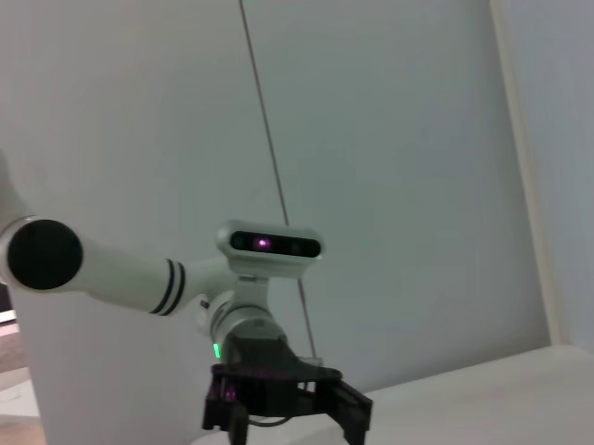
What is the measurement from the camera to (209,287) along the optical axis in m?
0.540

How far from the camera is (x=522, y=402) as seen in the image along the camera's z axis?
70.5 centimetres

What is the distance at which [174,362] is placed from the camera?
0.757 meters

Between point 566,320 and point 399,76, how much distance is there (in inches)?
16.63

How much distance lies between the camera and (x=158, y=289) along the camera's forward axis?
19.95 inches

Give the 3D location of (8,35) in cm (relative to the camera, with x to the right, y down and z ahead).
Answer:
(-36.6, -23.5, 70.5)

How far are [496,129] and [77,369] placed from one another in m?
0.660

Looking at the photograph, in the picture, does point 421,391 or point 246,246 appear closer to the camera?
point 246,246

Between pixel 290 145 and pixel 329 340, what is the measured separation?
0.283 m

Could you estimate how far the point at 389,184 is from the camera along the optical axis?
801 millimetres

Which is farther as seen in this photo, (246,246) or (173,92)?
(173,92)

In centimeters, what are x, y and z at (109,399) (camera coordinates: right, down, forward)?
(-25.4, 23.0, 74.4)

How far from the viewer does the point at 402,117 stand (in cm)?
79.4

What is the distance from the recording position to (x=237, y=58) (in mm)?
750

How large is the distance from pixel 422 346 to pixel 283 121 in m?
0.386

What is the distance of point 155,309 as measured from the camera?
1.695 feet

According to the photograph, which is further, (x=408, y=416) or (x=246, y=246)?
(x=408, y=416)

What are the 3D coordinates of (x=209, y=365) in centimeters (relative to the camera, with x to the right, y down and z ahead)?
(-12.8, 19.3, 76.5)

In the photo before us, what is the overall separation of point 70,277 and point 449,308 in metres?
0.564

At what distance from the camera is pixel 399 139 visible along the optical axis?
79.7 centimetres

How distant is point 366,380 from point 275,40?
1.629ft
